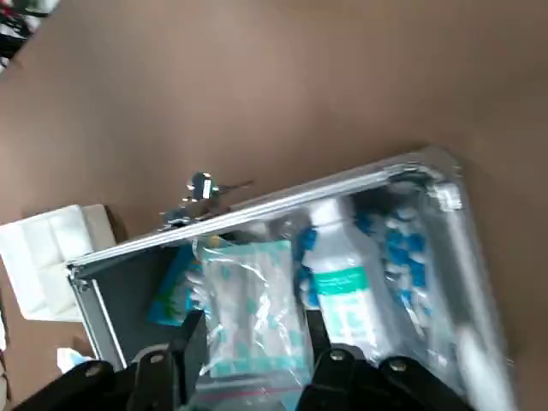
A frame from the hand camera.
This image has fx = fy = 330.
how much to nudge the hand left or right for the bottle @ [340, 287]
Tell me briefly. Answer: My estimate is 0.047 metres to the right.
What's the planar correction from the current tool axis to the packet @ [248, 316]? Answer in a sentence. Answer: Move the gripper 0.010 metres to the left and 0.029 metres down.
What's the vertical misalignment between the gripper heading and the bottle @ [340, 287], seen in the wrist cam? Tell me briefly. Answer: Move 0.002 metres up.
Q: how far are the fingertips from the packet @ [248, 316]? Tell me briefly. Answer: Close to 0.076 metres.
